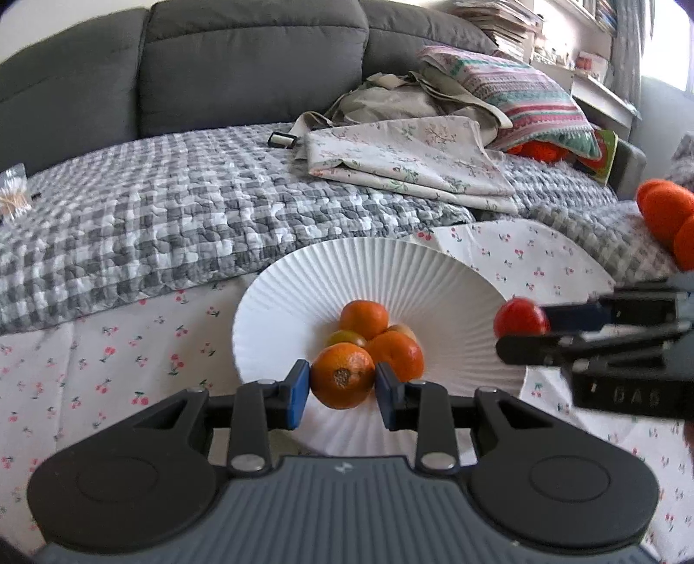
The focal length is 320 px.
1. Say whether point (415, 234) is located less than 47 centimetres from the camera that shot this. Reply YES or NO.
YES
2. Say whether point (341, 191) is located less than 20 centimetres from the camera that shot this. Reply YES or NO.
NO
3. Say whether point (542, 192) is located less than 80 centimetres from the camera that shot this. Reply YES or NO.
YES
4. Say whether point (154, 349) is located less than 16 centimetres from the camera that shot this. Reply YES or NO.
NO
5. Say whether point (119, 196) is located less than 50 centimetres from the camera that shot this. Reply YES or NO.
YES
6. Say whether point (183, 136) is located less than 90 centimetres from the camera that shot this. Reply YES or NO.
YES
